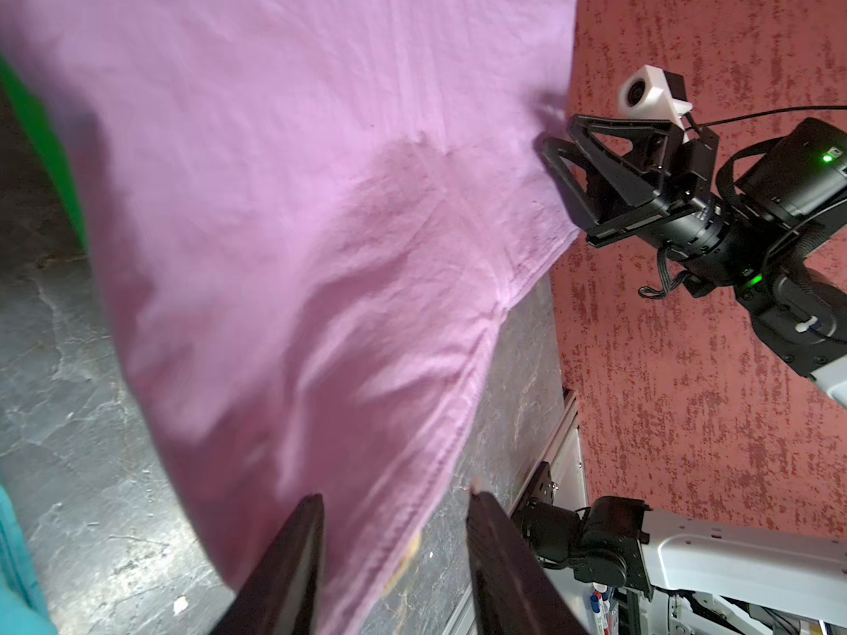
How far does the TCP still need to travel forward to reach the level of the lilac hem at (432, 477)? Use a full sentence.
Moving straight along its axis, the tool tip reaches the level of the lilac hem at (432, 477) after 0.014 m.
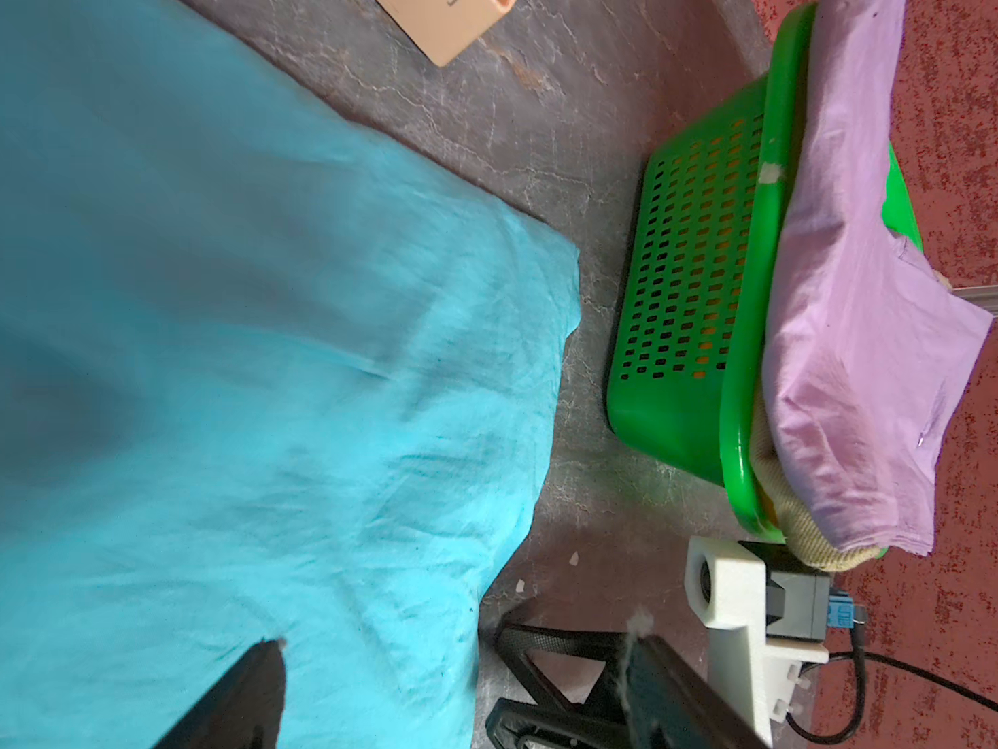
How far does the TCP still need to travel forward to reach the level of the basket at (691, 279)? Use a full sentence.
Moving straight along its axis, the tool tip reaches the level of the basket at (691, 279) after 0.186 m.
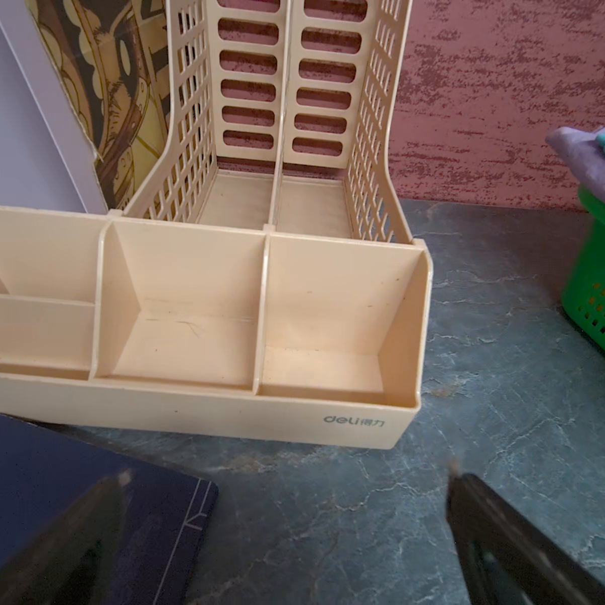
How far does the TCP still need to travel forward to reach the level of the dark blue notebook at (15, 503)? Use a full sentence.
Moving straight along its axis, the tool tip reaches the level of the dark blue notebook at (15, 503) after 0.035 m.
